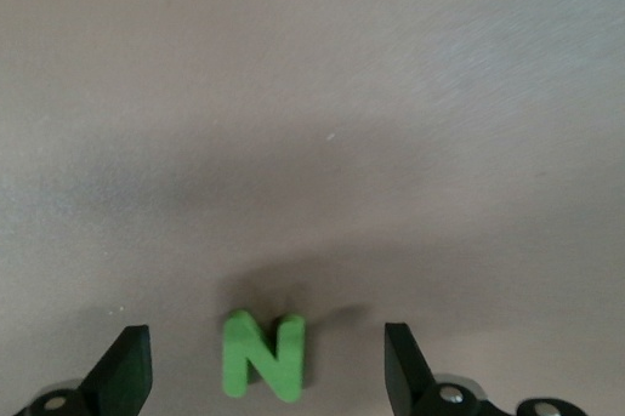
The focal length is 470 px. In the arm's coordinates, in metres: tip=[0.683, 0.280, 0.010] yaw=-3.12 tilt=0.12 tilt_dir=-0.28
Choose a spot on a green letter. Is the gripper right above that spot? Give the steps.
Green letter: at (248, 348)
Going straight down, the gripper lands at: (273, 322)
Error right in the picture ≈ -0.008 m
Error up in the picture ≈ -0.007 m
Picture right, in the arm's axes = (cos(yaw), sin(yaw)) = (cos(-3.12), sin(-3.12)) = (-1.000, -0.022)
Picture up, in the arm's axes = (-sin(yaw), cos(yaw)) = (0.022, -1.000)
Move = error right × picture right + error up × picture up = -0.008 × (-1.000, -0.022) + (-0.007) × (0.022, -1.000) = (0.008, 0.007) m
Goal = tip + move = (0.683, 0.280) + (0.008, 0.007) = (0.691, 0.287) m
Distance to move = √(0.008² + 0.007²) = 0.011 m
Lined up (within 0.02 m)? 0.011 < 0.02, so yes
